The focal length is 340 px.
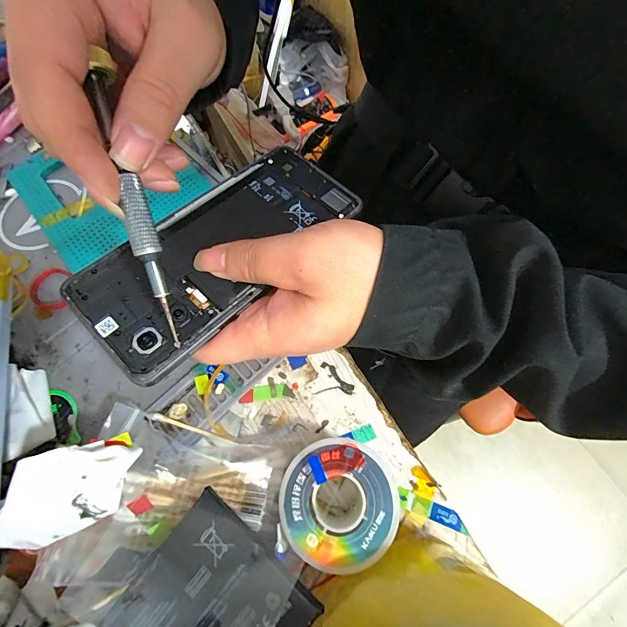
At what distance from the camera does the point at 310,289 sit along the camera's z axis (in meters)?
0.15

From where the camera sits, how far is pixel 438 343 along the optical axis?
16.1 cm

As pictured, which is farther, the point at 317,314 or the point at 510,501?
the point at 510,501

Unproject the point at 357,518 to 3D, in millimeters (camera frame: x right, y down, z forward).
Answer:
(20, 93, 153)

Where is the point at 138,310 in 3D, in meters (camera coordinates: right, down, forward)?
(-0.088, -0.002, 0.171)

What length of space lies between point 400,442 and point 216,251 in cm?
14.5

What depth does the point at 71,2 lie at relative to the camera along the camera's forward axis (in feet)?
0.39

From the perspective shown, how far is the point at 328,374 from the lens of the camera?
0.677 ft

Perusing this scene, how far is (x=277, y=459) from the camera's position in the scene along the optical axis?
0.18 meters

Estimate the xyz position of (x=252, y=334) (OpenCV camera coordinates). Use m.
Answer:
(-0.029, 0.010, 0.162)

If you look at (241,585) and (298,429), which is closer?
(241,585)

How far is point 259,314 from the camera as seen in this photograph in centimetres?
16.4

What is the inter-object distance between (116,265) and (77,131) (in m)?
0.07

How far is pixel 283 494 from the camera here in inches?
6.17

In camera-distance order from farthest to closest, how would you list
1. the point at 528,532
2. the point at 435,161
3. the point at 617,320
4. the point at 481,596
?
the point at 528,532 → the point at 435,161 → the point at 617,320 → the point at 481,596

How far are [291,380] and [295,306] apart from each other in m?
0.07

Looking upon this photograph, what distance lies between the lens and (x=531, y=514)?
32.41 inches

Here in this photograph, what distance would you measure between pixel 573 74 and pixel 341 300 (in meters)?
0.23

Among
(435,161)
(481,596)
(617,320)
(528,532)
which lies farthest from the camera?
(528,532)

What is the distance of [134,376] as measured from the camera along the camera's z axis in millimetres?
156

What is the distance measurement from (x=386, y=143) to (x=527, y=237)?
223mm

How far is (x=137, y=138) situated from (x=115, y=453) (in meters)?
0.13
